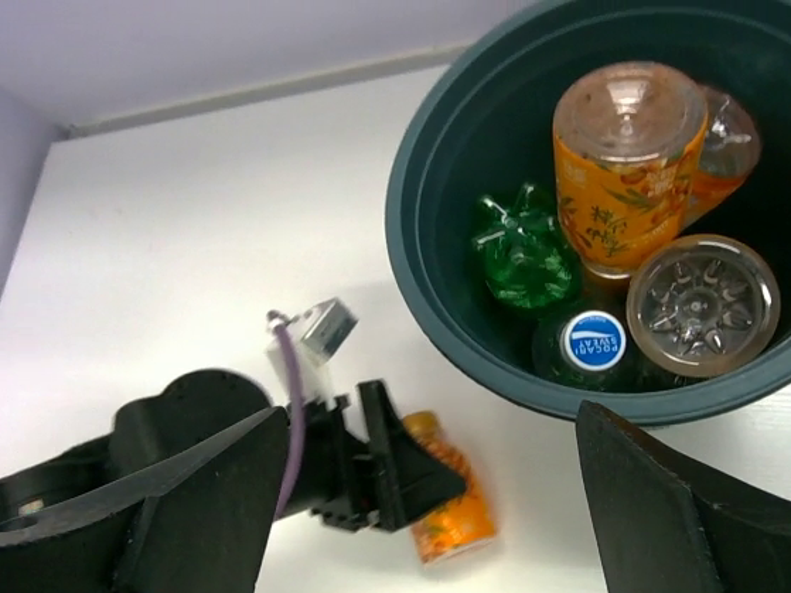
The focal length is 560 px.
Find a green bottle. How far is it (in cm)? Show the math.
Pixel: (531, 272)
Edge pixels: (503, 206), (548, 308)
Size in pixels = sqrt((548 - 503)^2 + (308 - 206)^2) = 111 px
Real size: about 6.2 cm
Depth = focal length * real size / size in pixels = 560 * 6.2 / 111 = 31.3 cm
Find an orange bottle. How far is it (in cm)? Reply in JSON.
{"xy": [459, 527], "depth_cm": 40.5}
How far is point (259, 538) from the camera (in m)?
0.126
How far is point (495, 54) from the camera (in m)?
0.296
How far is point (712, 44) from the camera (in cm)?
28.1
